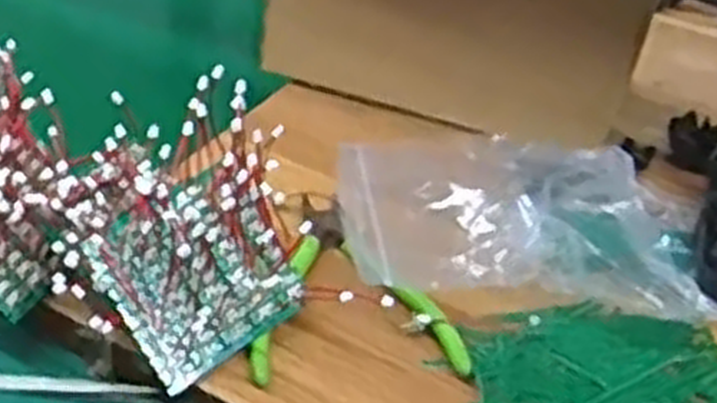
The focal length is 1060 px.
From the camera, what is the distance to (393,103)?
710mm

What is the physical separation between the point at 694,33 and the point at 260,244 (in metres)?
0.440

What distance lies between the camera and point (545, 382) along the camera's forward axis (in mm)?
507

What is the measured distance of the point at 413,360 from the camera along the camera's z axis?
1.706ft

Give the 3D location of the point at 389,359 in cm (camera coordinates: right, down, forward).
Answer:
(1.5, 7.7, 51.9)

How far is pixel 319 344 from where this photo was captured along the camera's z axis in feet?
1.718

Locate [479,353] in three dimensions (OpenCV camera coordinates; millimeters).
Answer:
(58, 74, 522)

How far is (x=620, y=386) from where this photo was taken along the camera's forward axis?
1.656ft

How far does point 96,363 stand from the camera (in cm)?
52.6

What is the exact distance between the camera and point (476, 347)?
0.526 metres

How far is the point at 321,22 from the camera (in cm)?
70.0

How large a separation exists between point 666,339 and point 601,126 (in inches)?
6.08

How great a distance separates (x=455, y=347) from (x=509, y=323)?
33 mm

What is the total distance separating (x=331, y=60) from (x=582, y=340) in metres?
0.272

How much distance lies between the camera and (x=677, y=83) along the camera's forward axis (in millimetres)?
762

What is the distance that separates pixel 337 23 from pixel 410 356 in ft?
0.850

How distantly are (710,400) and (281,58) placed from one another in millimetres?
354

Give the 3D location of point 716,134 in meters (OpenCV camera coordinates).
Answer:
(0.217, -0.040, 0.695)
